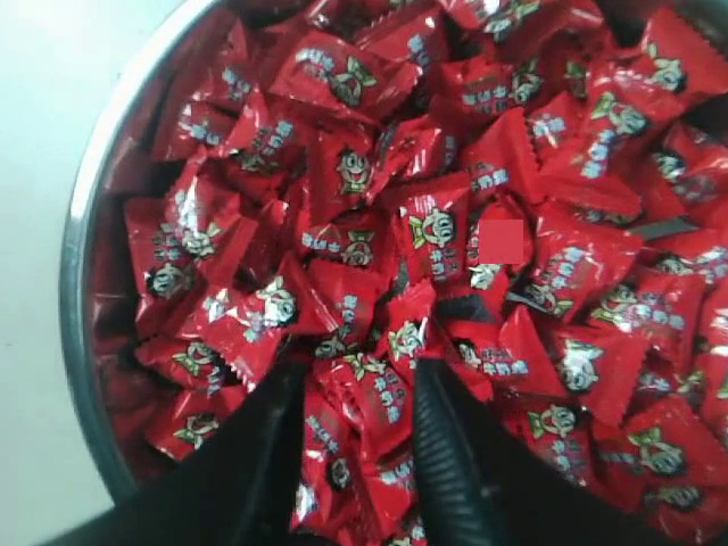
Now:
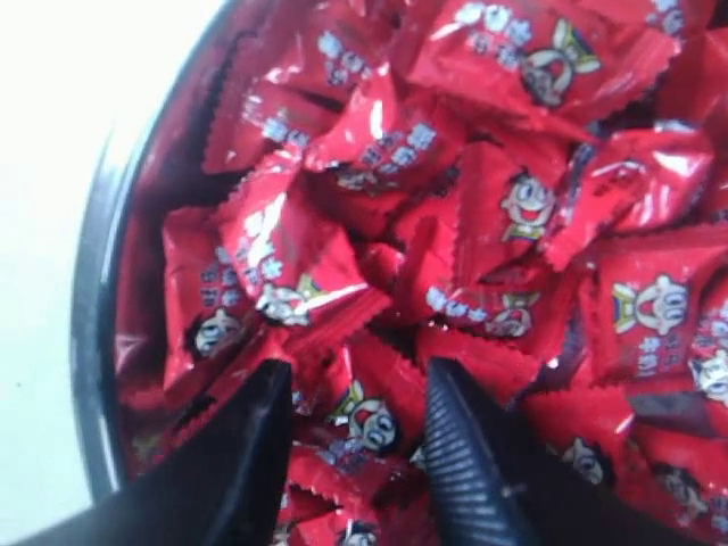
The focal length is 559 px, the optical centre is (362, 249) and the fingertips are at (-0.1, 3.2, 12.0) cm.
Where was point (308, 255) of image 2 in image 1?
[214, 210]
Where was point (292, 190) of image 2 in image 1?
[203, 169]
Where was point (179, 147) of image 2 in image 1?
[136, 144]
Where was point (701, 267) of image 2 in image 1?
[454, 201]
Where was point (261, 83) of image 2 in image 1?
[188, 101]
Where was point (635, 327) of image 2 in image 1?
[424, 243]
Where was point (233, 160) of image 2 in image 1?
[173, 153]
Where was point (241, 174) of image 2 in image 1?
[177, 164]
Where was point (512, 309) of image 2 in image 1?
[356, 243]
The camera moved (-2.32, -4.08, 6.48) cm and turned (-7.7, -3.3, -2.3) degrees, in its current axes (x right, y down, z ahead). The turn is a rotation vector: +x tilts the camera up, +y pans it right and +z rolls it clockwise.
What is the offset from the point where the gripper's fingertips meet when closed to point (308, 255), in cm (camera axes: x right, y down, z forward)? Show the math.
Same point in image 1: (214, 210)
Lens distortion: small
Corrected for the turn = (214, 210) rotated by (7.7, 3.3, 2.3) degrees = (249, 129)
Parallax in y = 129 − 255 = -126 px
Pixels from centre = 129 − 249 = -120 px
Depth = (focal length × move down − pixels from centre × move ahead) ÷ parallax = (559 × (-4.08) − (-120) × 6.48) ÷ (-126) = (-2280.72 − (-777.6)) ÷ (-126) = -1503.12 ÷ (-126) = 11.9 cm
Right of the camera = (x − centre x) × depth ÷ focal length = (308 − 362) × 11.9 ÷ 559 = -1.1 cm
Down from the camera = (y − centre y) × depth ÷ focal length = (255 − 249) × 11.9 ÷ 559 = 0.1 cm
Offset = (right, down, depth) − fingertips = (-1.1, 0.1, 11.9) − (-0.1, 3.2, 12.0) = (-1.0, -3.1, -0.1) cm
Would the fingertips close on that exact spot? no
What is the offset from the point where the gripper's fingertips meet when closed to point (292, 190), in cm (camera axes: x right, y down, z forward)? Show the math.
Same point in image 1: (203, 169)
Lens distortion: small
Corrected for the turn = (203, 169) rotated by (7.7, 3.3, 2.3) degrees = (238, 86)
Parallax in y = 86 − 190 = -104 px
Pixels from centre = 86 − 249 = -163 px
Depth = (focal length × move down − pixels from centre × move ahead) ÷ parallax = (559 × (-4.08) − (-163) × 6.48) ÷ (-104) = (-2280.72 − (-1056.24)) ÷ (-104) = -1224.48 ÷ (-104) = 11.8 cm
Right of the camera = (x − centre x) × depth ÷ focal length = (292 − 362) × 11.8 ÷ 559 = -1.5 cm
Down from the camera = (y − centre y) × depth ÷ focal length = (190 − 249) × 11.8 ÷ 559 = -1.2 cm
Offset = (right, down, depth) − fingertips = (-1.5, -1.2, 11.8) − (-0.1, 3.2, 12.0) = (-1.4, -4.4, -0.2) cm
Would the fingertips close on that exact spot? no
